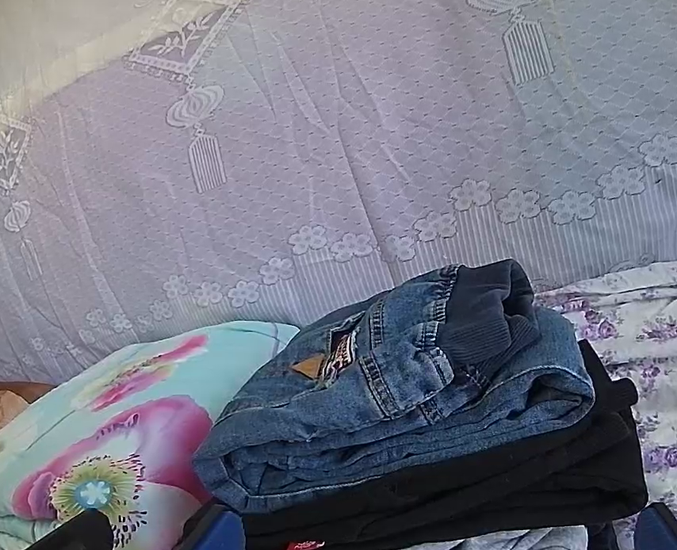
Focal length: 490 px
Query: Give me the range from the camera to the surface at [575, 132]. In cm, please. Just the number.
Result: 48.3
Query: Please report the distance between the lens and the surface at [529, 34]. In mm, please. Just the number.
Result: 498
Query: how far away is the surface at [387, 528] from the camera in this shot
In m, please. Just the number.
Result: 0.232
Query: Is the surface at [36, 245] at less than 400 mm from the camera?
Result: No
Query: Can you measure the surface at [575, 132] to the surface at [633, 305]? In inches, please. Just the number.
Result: 8.0
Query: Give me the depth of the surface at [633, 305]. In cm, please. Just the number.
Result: 45.4
